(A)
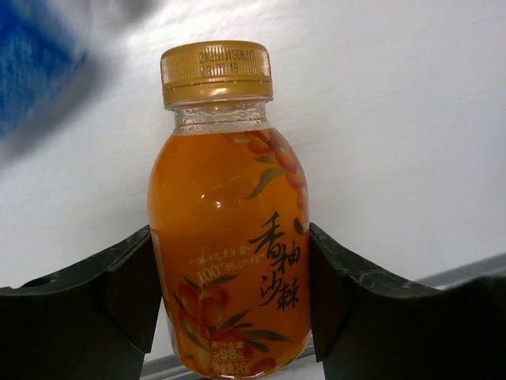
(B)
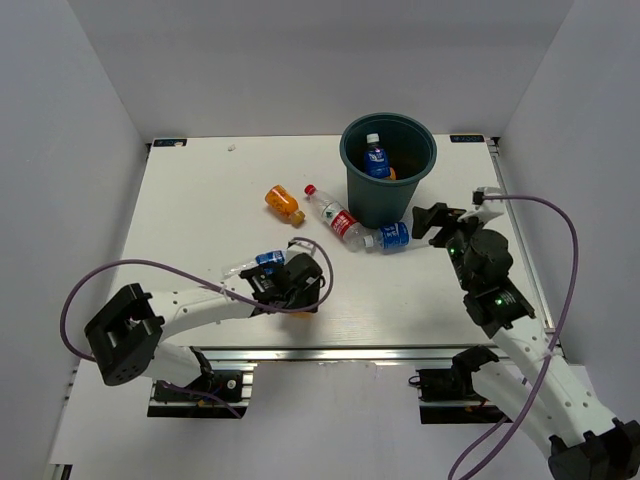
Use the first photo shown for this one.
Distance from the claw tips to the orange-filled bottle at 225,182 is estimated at 5 cm.
